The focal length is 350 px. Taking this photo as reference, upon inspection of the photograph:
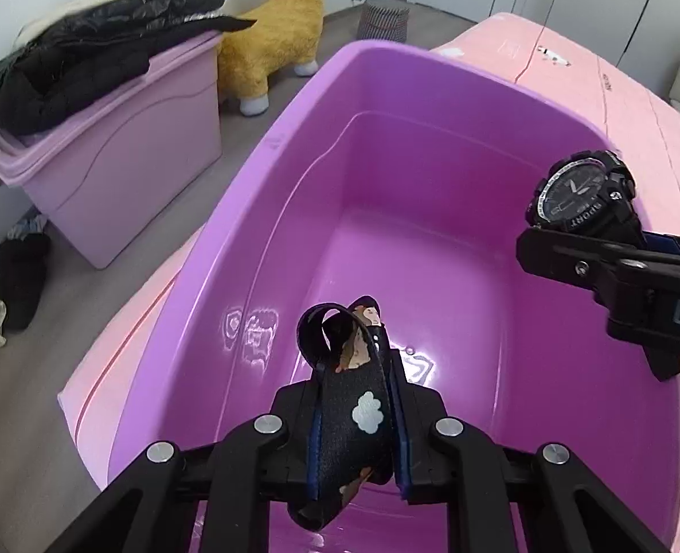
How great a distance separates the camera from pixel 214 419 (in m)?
0.143

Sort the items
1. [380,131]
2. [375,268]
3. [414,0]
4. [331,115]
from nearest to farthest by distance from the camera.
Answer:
[331,115]
[380,131]
[375,268]
[414,0]

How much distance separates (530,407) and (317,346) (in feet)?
0.742

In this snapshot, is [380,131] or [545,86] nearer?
[380,131]

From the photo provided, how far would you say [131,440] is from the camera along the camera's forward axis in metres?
0.090

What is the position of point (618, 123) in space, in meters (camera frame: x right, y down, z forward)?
(0.696, -0.386, 0.617)

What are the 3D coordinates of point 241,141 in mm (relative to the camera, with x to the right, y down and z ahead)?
(-358, -479, 1160)

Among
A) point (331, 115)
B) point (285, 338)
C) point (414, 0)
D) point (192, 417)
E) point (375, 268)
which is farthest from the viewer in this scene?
point (414, 0)

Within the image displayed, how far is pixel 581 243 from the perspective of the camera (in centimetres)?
10.1

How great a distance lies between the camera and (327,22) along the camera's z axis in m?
1.824

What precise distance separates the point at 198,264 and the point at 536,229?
13.0 centimetres

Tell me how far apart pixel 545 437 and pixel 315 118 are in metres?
0.275

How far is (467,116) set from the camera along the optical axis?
0.270 meters

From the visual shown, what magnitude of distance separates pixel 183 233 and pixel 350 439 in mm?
994

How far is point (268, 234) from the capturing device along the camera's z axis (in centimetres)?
17.1

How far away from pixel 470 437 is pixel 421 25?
261.3 cm

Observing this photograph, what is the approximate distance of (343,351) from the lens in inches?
4.65

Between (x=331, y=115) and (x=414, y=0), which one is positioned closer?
(x=331, y=115)

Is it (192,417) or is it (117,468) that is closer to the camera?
(117,468)

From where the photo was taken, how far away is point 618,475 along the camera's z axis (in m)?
0.129

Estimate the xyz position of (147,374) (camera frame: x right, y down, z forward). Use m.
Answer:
(-0.065, 0.033, 0.102)

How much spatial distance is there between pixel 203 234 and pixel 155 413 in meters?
0.070

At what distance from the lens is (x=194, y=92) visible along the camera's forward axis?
0.814 metres
